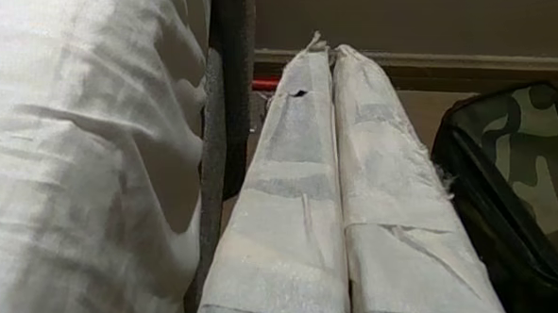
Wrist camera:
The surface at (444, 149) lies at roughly 82.8 centimetres from the camera.
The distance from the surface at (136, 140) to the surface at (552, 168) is 60.2 centimetres.
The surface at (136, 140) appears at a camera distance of 31.8 centimetres.
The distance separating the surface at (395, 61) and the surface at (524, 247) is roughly 46.0 centimetres.
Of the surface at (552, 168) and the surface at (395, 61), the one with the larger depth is the surface at (395, 61).
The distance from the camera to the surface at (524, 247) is 70.4 centimetres.
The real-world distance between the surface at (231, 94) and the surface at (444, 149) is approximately 29.4 centimetres.
